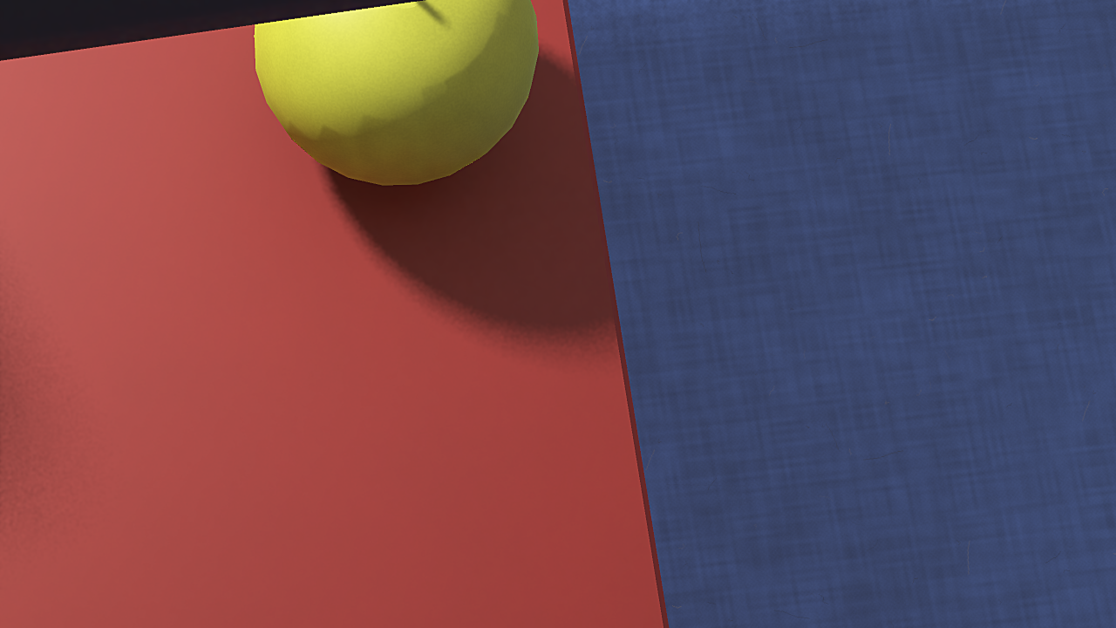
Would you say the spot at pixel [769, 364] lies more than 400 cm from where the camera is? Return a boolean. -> False
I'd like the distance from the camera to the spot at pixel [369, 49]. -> Depth: 104.4 cm.
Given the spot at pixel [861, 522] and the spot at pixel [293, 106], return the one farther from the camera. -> The spot at pixel [861, 522] is further.
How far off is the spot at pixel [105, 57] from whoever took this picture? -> It's 111.4 cm away.
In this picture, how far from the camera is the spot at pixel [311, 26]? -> Approximately 104.9 cm.
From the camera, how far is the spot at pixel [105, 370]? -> 108.1 cm.
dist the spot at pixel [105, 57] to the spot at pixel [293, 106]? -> Around 8.3 cm, point to point.
